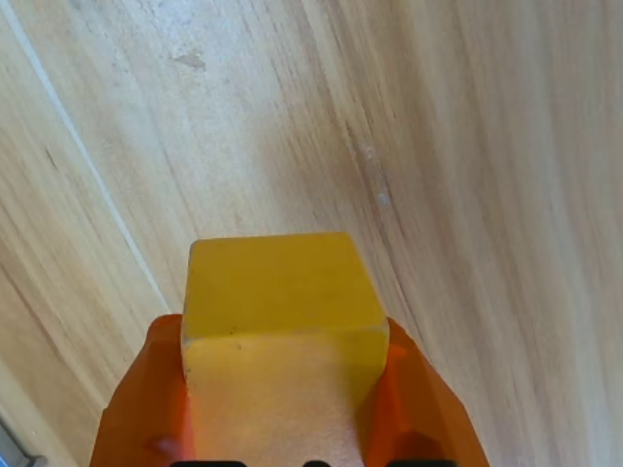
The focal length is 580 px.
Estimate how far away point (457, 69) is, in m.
0.191
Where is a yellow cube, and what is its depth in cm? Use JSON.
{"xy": [284, 328], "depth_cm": 11.5}
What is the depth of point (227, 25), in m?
0.193
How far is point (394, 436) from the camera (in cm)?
10.6
